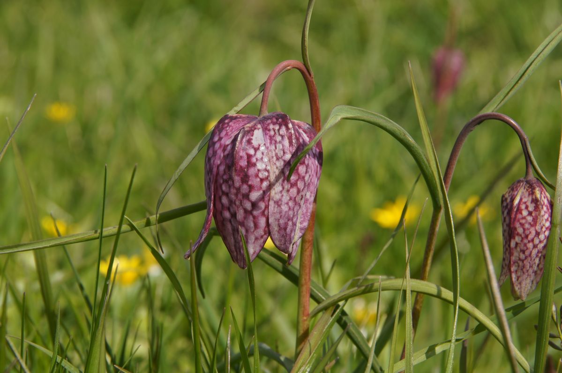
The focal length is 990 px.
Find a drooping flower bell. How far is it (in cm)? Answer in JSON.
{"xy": [259, 183], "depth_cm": 25.9}
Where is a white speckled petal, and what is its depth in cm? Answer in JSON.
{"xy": [294, 189], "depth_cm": 26.2}
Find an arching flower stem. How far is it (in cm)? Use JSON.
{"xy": [309, 230], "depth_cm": 28.3}
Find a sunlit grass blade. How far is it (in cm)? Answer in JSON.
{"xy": [433, 294], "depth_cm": 26.9}
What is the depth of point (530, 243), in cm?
27.0
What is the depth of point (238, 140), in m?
0.26
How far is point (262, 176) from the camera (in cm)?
25.9
